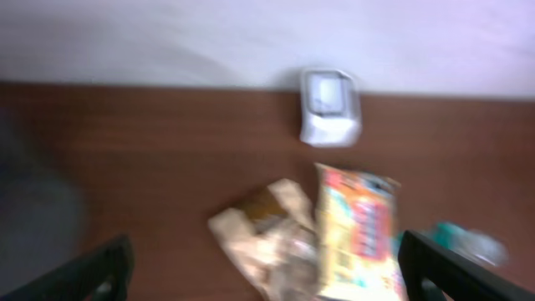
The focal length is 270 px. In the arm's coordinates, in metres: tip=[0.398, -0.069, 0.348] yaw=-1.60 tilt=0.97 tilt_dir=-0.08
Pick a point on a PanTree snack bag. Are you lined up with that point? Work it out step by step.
PanTree snack bag: at (359, 267)
Where the gripper would land, going straight down: (244, 289)
Gap right in the image ≈ 0.165 m
Gap up in the image ≈ 0.029 m
Image right, in the arm's axes = (cos(yaw), sin(yaw)) = (cos(-1.60), sin(-1.60)) = (-0.029, -1.000)
Image up, in the arm's axes = (-sin(yaw), cos(yaw)) = (1.000, -0.029)
Move = gap right · image right + gap up · image up = 0.165 · (-0.029, -1.000) + 0.029 · (1.000, -0.029) = (0.024, -0.166) m
Target = tip + move = (0.398, -0.069) + (0.024, -0.166) = (0.422, -0.235) m
Length of the move = √(0.024² + (-0.166)²) = 0.168 m
Lined up (within 0.02 m)? 0.168 ≥ 0.02, so no
